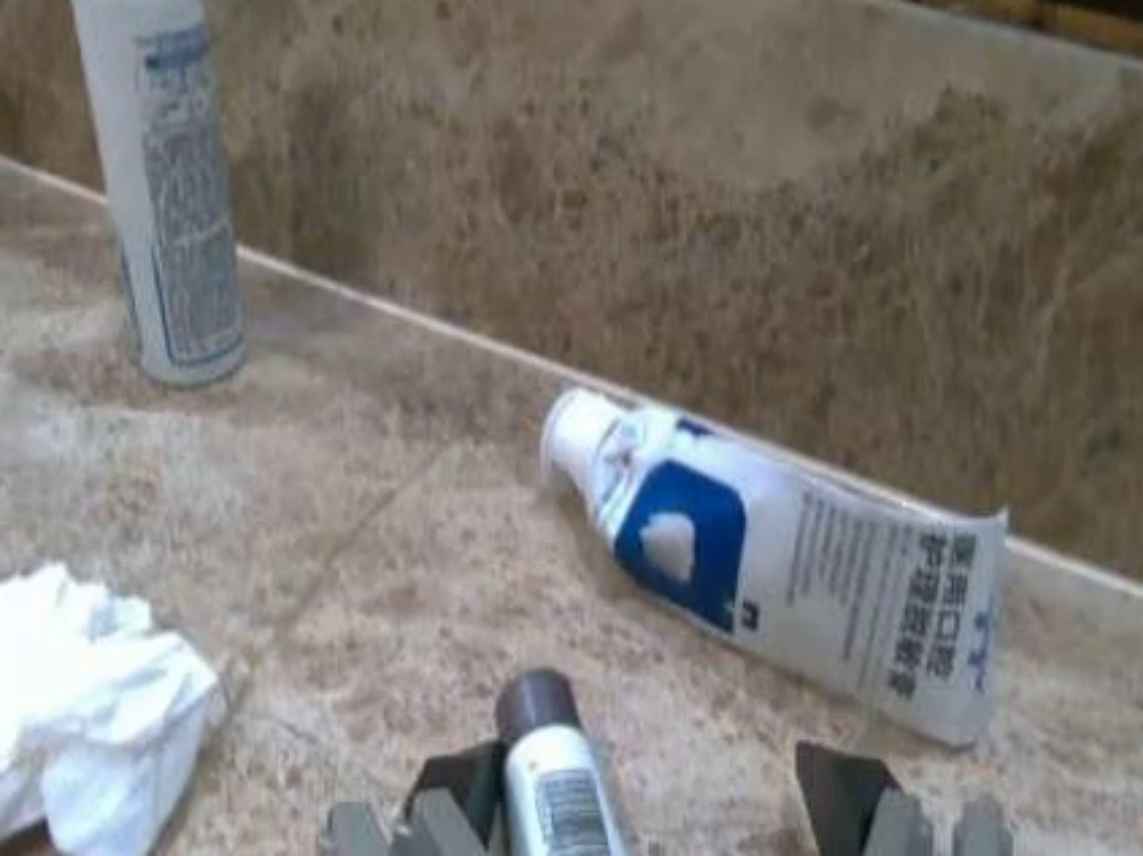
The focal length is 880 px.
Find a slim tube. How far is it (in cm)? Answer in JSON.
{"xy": [555, 787], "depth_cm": 19.1}
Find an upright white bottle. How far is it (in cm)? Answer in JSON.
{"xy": [163, 128], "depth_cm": 28.1}
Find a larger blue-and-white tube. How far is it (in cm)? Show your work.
Pixel: (776, 560)
Edge pixels: (586, 507), (993, 634)
Apparent span = sqrt((993 - 586)^2 + (634 - 507)^2) = 426 px
Real span ≈ 11.8 cm
Distance = focal length * real span / apparent span = 880 * 11.8 / 426 = 24.4 cm
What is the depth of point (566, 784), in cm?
19.1
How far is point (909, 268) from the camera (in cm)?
28.2
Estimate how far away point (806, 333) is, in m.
0.303
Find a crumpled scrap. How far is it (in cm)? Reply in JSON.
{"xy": [36, 719], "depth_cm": 19.6}
